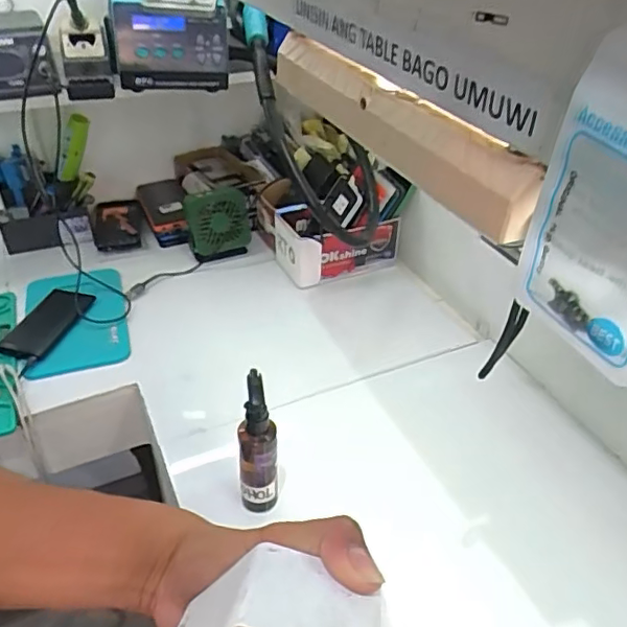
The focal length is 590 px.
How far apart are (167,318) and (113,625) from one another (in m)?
0.803

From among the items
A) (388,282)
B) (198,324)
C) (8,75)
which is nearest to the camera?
(8,75)

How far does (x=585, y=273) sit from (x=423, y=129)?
0.444ft

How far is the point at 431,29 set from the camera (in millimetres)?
322

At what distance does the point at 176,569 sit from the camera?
309 millimetres

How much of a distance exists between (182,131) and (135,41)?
14.43 inches

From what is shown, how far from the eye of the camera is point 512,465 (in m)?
0.786

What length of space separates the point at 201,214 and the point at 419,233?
352 mm

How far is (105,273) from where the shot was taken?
36.45 inches

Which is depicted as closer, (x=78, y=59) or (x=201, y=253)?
(x=78, y=59)

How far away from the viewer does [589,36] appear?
0.755 feet

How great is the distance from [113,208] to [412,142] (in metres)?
0.836

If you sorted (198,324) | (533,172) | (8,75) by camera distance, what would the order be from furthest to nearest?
(198,324)
(8,75)
(533,172)

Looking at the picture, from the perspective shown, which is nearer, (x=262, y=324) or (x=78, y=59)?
(x=78, y=59)

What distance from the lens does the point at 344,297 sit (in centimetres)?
94.5

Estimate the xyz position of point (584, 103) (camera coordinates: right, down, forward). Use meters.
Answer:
(0.111, -0.086, 0.242)

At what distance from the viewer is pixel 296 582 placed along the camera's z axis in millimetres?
260

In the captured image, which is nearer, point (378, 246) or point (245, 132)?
point (378, 246)

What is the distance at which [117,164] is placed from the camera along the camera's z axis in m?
1.271

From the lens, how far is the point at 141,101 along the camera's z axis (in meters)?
1.093

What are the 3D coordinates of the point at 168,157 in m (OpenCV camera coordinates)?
(-0.294, -0.317, 1.198)

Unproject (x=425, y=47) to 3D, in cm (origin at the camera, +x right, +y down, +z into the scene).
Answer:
(6.2, -14.8, 32.8)

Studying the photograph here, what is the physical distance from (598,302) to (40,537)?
30.6cm
